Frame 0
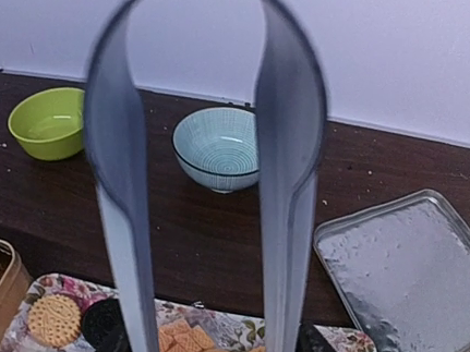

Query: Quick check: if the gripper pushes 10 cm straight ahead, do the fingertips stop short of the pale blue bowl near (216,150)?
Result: yep
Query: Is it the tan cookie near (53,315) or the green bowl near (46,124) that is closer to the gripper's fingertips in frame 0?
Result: tan cookie
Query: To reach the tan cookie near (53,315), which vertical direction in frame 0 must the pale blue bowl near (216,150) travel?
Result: down
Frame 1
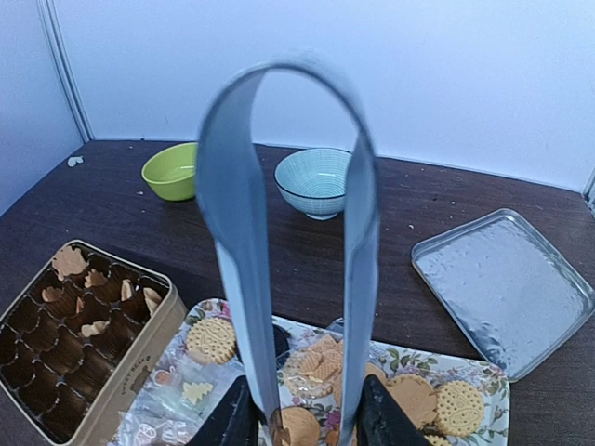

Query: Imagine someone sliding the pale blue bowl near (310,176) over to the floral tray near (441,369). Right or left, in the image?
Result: right
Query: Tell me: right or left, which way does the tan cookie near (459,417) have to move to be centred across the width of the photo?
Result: left
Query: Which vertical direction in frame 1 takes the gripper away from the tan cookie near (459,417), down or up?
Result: up
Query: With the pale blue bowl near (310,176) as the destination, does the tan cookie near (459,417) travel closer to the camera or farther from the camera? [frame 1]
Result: farther
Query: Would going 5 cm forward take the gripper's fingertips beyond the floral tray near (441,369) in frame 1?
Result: nope
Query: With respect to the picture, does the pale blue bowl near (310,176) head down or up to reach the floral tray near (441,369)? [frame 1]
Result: down
